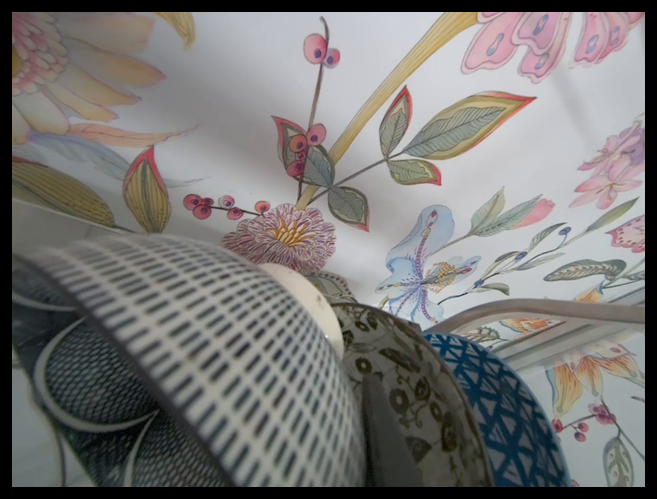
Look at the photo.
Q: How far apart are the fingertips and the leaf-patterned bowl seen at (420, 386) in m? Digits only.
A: 0.068
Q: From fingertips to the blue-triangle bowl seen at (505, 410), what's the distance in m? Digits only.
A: 0.110
